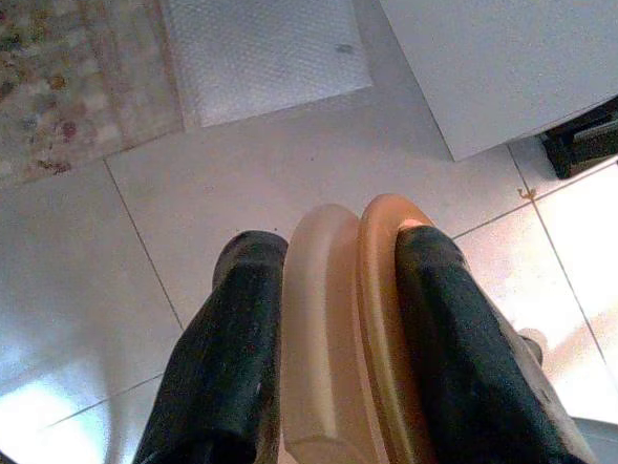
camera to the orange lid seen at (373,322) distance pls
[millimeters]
Looks like 72 mm.

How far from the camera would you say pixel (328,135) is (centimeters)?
66.5 cm.

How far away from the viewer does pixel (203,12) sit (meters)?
I'd estimate 0.653 m.

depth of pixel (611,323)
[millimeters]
Roughly 698 mm.

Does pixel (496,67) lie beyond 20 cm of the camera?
Yes.

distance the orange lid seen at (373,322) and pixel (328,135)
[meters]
Roughly 0.616 m.

